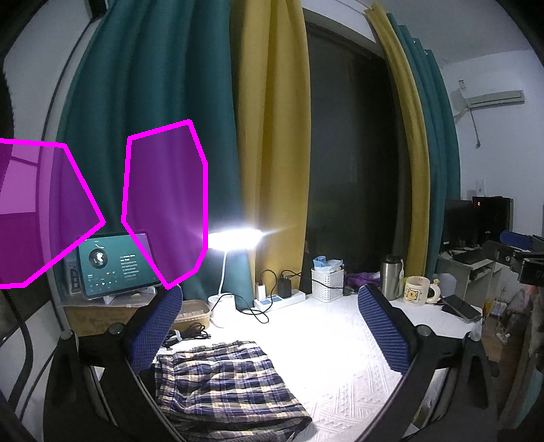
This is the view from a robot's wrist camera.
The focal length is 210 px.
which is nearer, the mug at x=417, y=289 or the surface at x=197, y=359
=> the surface at x=197, y=359
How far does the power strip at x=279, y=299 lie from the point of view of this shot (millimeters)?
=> about 709 millimetres
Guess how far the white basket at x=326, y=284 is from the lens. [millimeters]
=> about 702 millimetres
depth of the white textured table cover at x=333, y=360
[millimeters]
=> about 407 millimetres
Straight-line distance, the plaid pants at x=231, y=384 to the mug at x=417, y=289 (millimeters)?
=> about 626 millimetres
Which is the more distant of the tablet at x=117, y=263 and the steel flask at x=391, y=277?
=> the steel flask
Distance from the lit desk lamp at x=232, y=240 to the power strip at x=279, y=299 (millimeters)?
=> about 323 millimetres
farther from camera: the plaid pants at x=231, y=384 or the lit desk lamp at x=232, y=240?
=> the lit desk lamp
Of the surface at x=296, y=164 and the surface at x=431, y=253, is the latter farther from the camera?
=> yes
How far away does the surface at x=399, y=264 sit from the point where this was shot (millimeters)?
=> about 607 millimetres
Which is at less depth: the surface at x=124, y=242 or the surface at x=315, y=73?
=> the surface at x=124, y=242
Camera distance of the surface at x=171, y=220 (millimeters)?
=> about 544 millimetres
